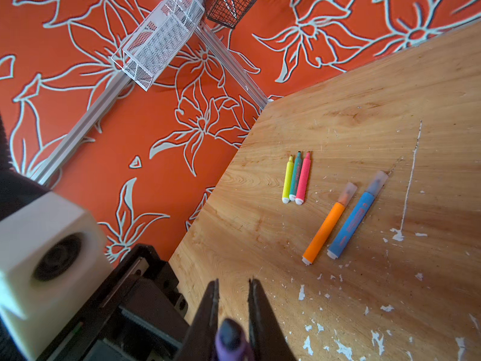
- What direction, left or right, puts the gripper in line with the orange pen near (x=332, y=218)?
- right
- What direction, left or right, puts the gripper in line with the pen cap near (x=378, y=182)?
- right
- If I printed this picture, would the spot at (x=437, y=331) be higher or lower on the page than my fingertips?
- lower
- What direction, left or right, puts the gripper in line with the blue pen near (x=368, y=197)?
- right
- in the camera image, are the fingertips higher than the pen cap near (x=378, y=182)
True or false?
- false
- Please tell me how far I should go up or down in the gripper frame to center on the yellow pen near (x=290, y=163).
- 3.8 inches down
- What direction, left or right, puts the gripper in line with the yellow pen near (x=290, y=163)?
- right
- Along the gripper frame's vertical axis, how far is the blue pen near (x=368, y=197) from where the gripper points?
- 2.6 inches down
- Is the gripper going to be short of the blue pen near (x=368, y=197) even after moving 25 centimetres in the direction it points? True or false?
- false
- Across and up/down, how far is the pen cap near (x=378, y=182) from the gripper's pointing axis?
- 8.1 inches right; 2.0 inches down
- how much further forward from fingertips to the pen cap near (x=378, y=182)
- 7.3 inches
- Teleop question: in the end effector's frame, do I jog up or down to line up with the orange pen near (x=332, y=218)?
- down
